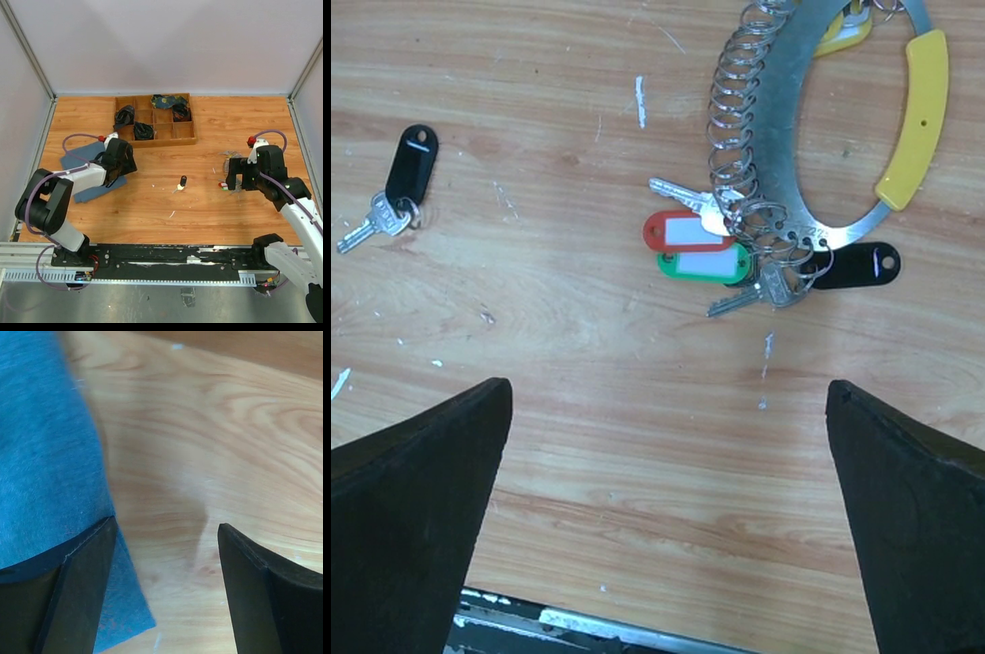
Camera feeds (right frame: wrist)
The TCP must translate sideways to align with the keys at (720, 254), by 2.3cm to the right.
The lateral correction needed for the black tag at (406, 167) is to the left.
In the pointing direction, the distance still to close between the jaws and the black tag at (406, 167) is 17.4cm.
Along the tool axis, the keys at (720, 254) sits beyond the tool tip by 12.2cm.
